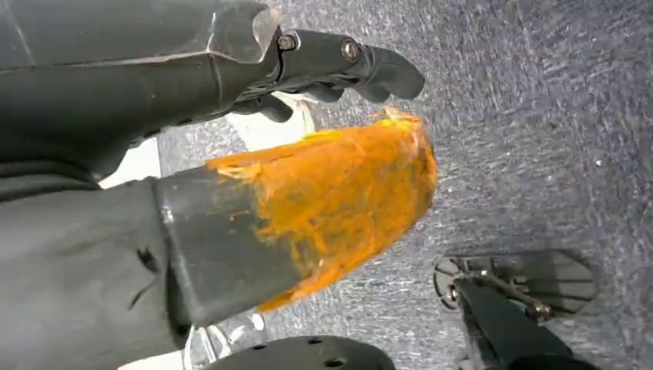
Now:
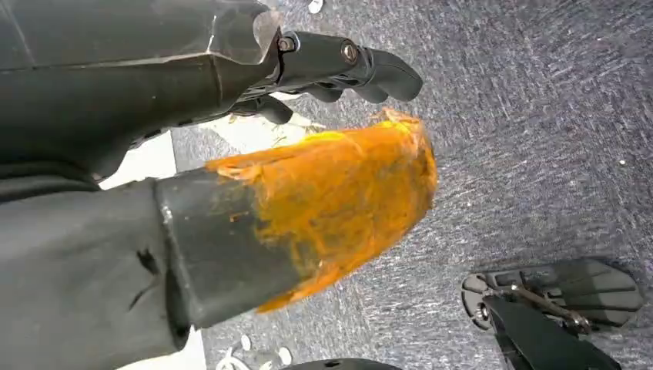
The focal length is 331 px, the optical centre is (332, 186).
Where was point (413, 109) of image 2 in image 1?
hidden
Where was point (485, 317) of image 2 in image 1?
[454, 298]
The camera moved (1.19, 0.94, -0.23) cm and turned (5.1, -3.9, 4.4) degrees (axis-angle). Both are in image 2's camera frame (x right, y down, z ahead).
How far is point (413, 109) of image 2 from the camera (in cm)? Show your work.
Match in image 1: hidden, so can't triangulate
Estimated depth ≈ 58.1 cm
